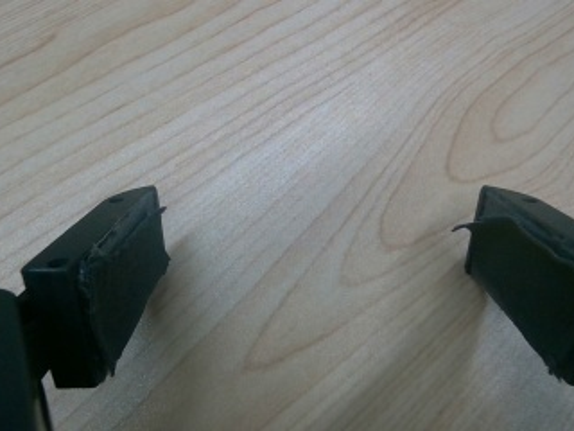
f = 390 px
For this image, determine the depth of the spot at pixel x=427, y=388. (in inches) -> around 3.6 inches
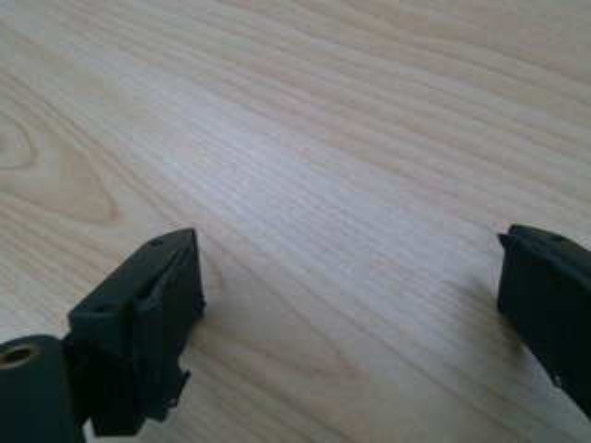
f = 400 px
For this image, determine the depth of the spot at pixel x=564, y=274. (in inches) -> around 2.6 inches
